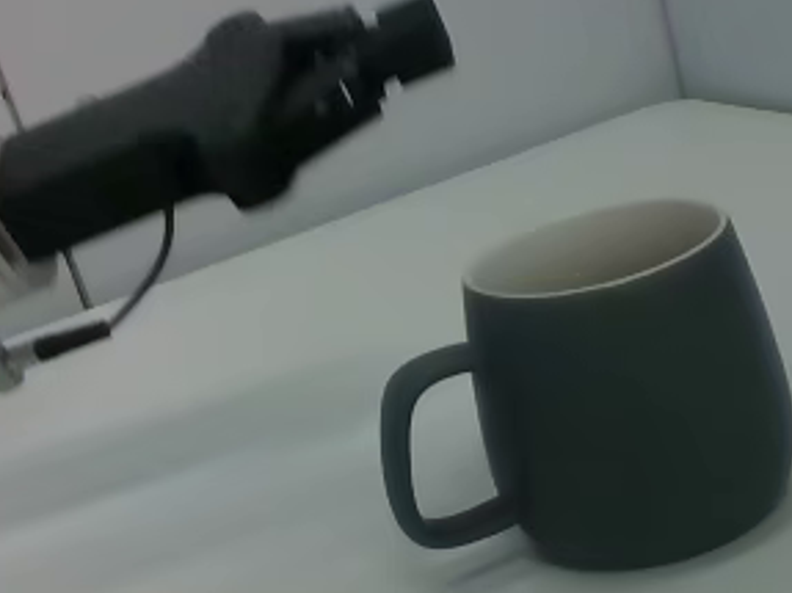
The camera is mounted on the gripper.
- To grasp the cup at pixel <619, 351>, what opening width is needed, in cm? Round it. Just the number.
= 12
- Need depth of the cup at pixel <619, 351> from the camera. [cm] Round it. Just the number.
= 46
